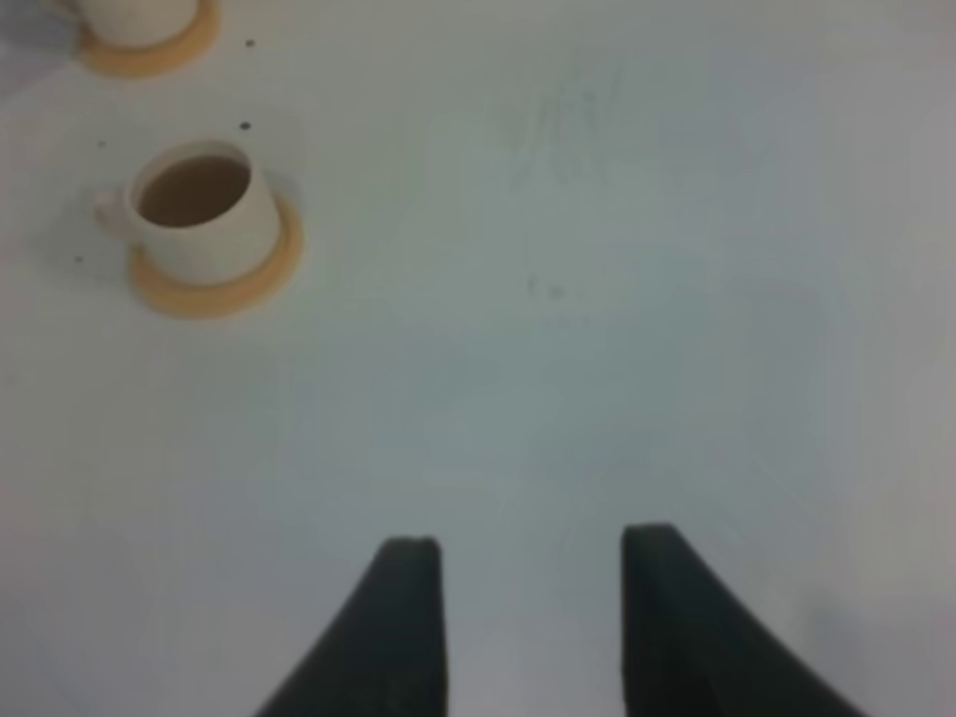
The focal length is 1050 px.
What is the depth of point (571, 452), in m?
0.411
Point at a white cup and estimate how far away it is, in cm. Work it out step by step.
Pixel: (222, 248)
Edge pixels: (154, 159), (235, 279)
Span in the image = sqrt((235 - 154)**2 + (279 - 159)**2) = 145 px
True span ~ 6.4 cm
Distance from the camera = focal length * true span / span in the image = 1050 * 6.4 / 145 = 46.3 cm
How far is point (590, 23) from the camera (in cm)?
56.8
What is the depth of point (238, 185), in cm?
47.2
